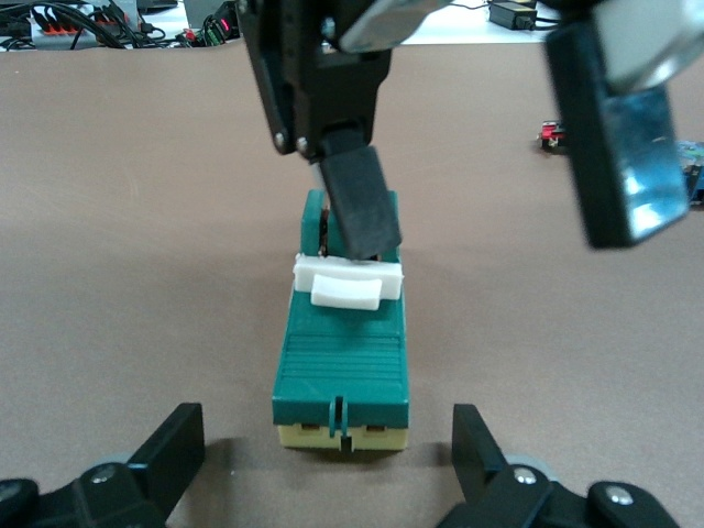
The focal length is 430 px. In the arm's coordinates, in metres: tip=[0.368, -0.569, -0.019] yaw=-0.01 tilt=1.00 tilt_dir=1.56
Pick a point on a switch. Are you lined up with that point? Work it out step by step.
Switch: pixel (343, 352)
Going straight down, the gripper lands at: (328, 429)
Gap right in the image ≈ 0.007 m
Gap up in the image ≈ 0.006 m
Image right, in the arm's axes = (cos(yaw), sin(yaw)) = (cos(-0.01), sin(-0.01)) = (1.000, -0.010)
Image up, in the arm's axes = (-sin(yaw), cos(yaw)) = (0.010, 1.000)
Move = gap right × image right + gap up × image up = 0.007 × (1.000, -0.010) + 0.006 × (0.010, 1.000) = (0.007, 0.006) m
New position = tip + move = (0.368, -0.569) + (0.007, 0.006) = (0.375, -0.563) m
Length of the move = √(0.007² + 0.006²) = 0.009 m
Lined up (within 0.02 m)? 0.009 < 0.02, so yes
